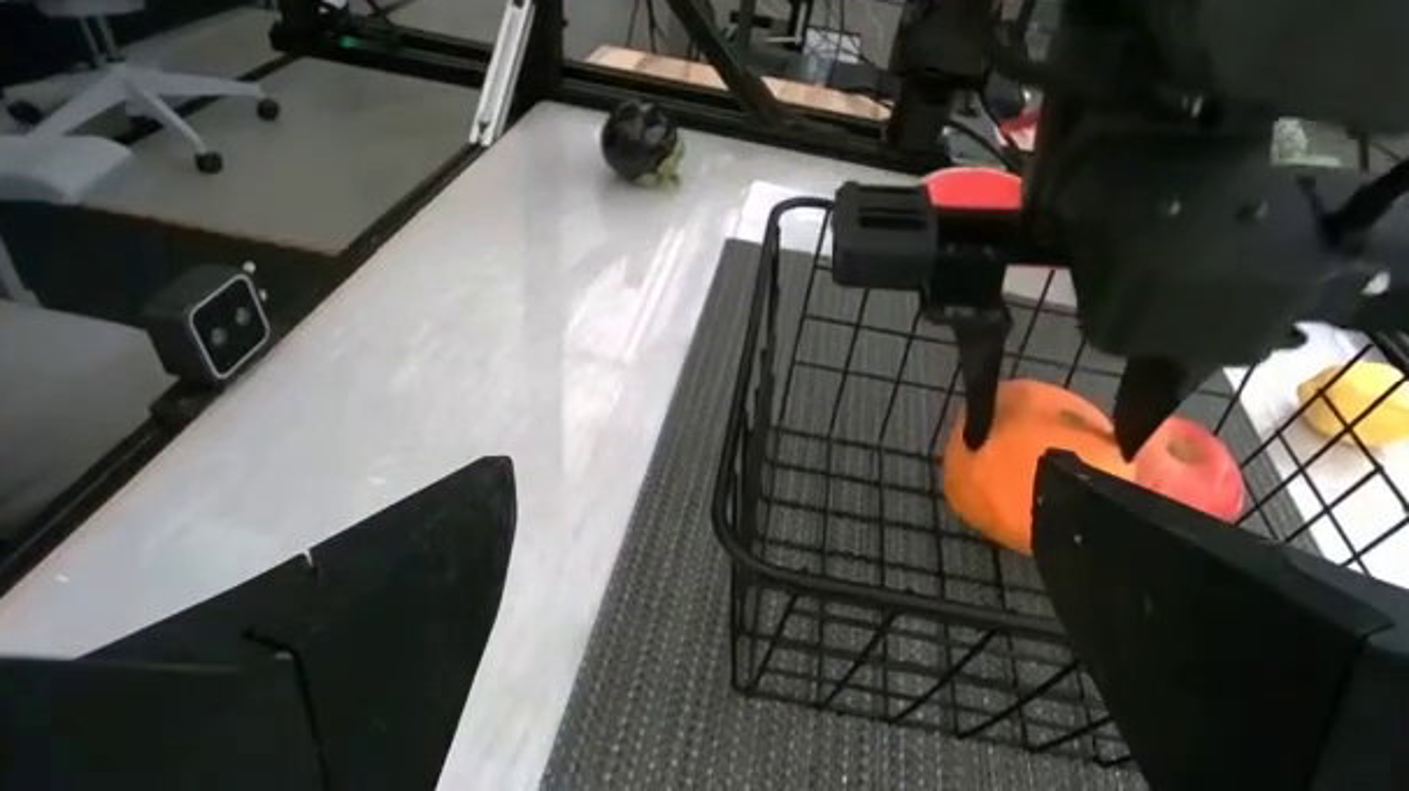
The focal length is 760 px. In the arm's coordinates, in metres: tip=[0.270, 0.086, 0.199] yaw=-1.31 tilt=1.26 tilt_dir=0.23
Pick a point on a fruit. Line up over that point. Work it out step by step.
Fruit: at (1049, 419)
Where the gripper would land: below the picture
Gap right in the picture ≈ 0.131 m
Gap up in the picture ≈ 0.144 m
Picture right, in the arm's axes = (cos(yaw), sin(yaw)) = (cos(-1.31), sin(-1.31)) = (0.258, -0.966)
Picture up, in the arm's axes = (-sin(yaw), cos(yaw)) = (0.966, 0.258)
Move = gap right · picture right + gap up · picture up = 0.131 · (0.258, -0.966) + 0.144 · (0.966, 0.258) = (0.173, -0.089) m
New position = tip + move = (0.270, 0.086) + (0.173, -0.089) = (0.443, -0.003) m
Distance to move = √(0.173² + (-0.089)²) = 0.195 m
Lined up already (within 0.02 m)? 0.195 ≥ 0.02, so no
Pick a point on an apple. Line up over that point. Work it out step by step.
Apple: at (1189, 468)
Where the gripper would land: below the picture
Gap right in the picture ≈ 0.218 m
Gap up in the picture ≈ 0.163 m
Picture right, in the arm's axes = (cos(yaw), sin(yaw)) = (cos(-1.31), sin(-1.31)) = (0.258, -0.966)
Picture up, in the arm's axes = (-sin(yaw), cos(yaw)) = (0.966, 0.258)
Move = gap right · picture right + gap up · picture up = 0.218 · (0.258, -0.966) + 0.163 · (0.966, 0.258) = (0.214, -0.169) m
New position = tip + move = (0.270, 0.086) + (0.214, -0.169) = (0.484, -0.083) m
Distance to move = √(0.214² + (-0.169)²) = 0.273 m
Lined up already (within 0.02 m)? 0.273 ≥ 0.02, so no
